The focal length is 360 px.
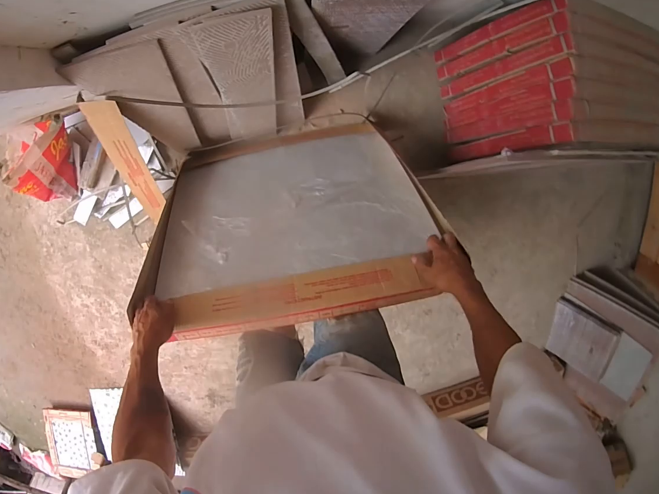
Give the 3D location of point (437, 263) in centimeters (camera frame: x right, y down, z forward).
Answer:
(18.9, 2.8, 60.8)

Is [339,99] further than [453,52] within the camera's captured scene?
Yes

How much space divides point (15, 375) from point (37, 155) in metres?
1.744

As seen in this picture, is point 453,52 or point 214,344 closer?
point 453,52

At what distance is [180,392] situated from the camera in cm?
152.3

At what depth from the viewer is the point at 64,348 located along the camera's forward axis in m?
1.368

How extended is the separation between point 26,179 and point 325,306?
2.857ft

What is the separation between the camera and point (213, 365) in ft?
4.811

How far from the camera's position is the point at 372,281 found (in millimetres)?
658

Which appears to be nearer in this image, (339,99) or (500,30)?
(500,30)

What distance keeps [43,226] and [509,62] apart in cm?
164.8

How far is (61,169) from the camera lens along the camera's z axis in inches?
35.71

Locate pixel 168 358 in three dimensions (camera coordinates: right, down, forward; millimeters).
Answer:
(-708, 505, 1446)

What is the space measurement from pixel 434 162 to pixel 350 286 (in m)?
0.718

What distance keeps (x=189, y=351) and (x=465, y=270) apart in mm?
1250

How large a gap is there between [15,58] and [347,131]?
0.891 meters

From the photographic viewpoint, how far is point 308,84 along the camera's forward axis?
3.302 ft

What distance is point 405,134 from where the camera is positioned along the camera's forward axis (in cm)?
112.7

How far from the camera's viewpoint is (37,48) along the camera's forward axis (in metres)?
0.355

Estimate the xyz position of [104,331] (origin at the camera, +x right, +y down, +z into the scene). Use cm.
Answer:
(-97.3, 37.4, 132.2)

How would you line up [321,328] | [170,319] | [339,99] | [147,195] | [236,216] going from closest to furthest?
[170,319] → [321,328] → [236,216] → [147,195] → [339,99]

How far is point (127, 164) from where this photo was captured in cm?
76.4

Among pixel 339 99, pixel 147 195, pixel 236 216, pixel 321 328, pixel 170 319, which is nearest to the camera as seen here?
pixel 170 319
